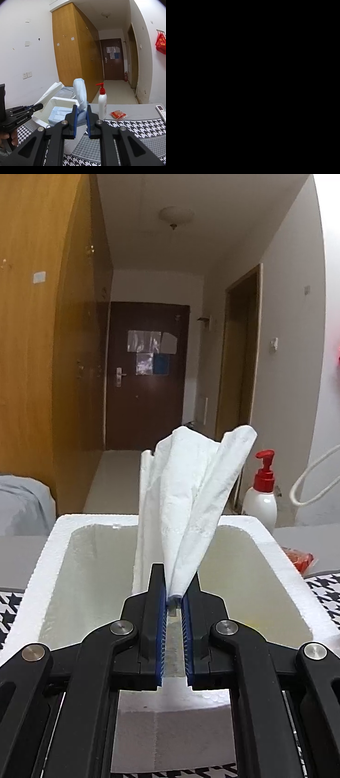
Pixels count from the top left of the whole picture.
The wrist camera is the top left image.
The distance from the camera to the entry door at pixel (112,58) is 11.3 ft.
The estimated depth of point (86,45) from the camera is 5.5 ft.
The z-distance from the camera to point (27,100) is 3.3 ft.
